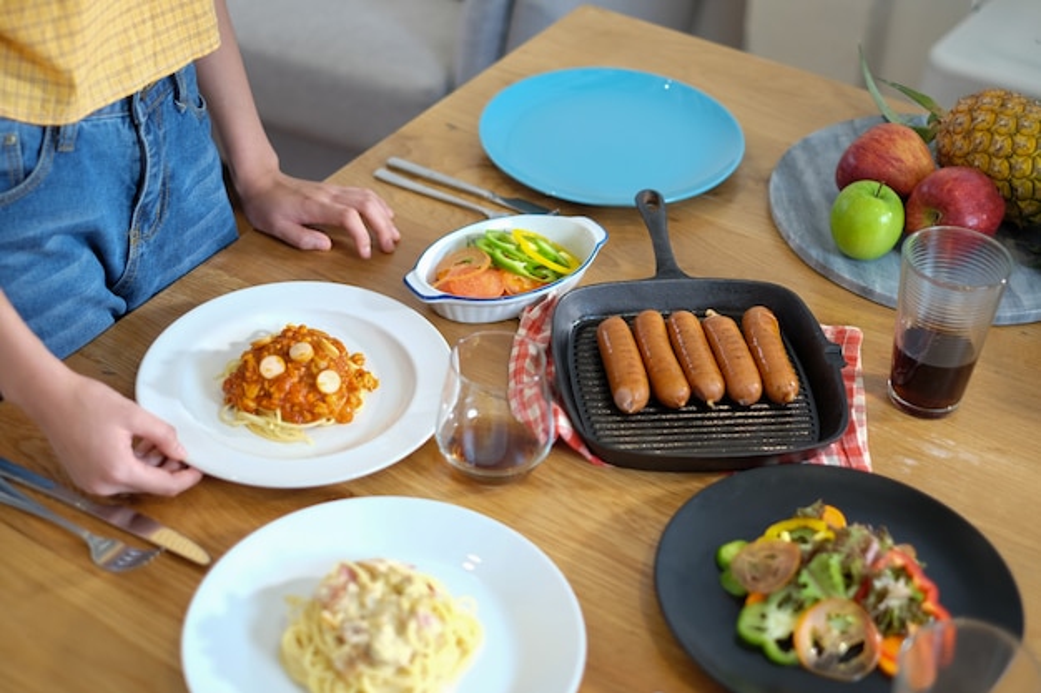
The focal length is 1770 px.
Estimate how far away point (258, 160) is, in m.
1.749
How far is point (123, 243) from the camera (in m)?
1.642
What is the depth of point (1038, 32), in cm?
233.2
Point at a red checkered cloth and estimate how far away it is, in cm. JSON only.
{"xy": [828, 454], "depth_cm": 144.0}
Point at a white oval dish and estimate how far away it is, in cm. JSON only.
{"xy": [504, 306], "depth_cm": 154.9}
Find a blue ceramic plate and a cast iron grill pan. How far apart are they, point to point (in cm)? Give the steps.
Blue ceramic plate: at (611, 135), depth ≈ 186.2 cm
Cast iron grill pan: at (695, 421), depth ≈ 146.5 cm
Difference across the image ≈ 28.9 cm
Depth difference = 186.2 − 146.5 = 39.7 cm
Straight-line distance = √(difference across the image² + depth difference²) = √(28.9² + 39.7²) = 49.1 cm
